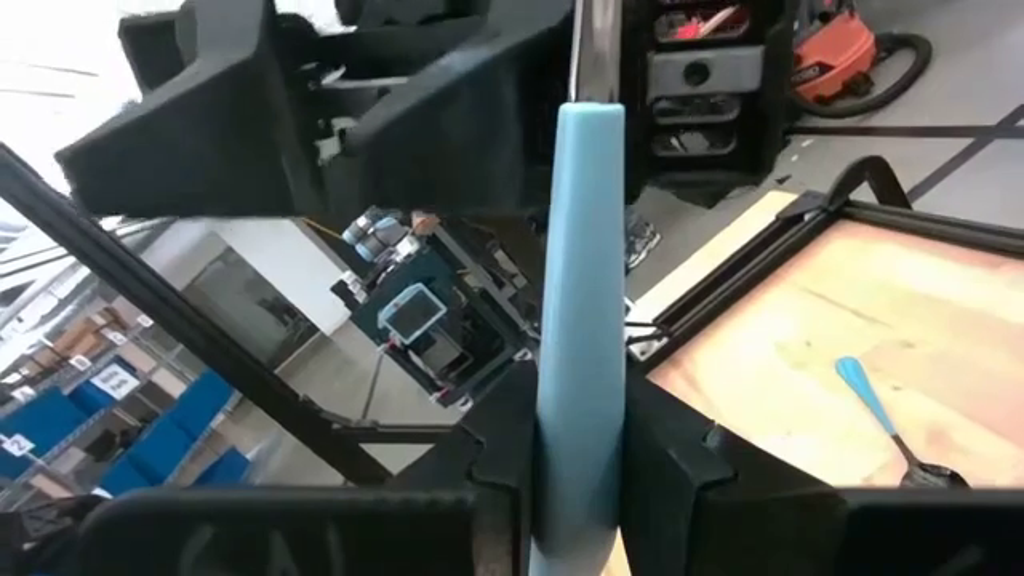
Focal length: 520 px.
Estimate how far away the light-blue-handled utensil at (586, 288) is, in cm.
7.9
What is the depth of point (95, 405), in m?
3.167
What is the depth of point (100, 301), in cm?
356.4
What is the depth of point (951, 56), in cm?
247.0
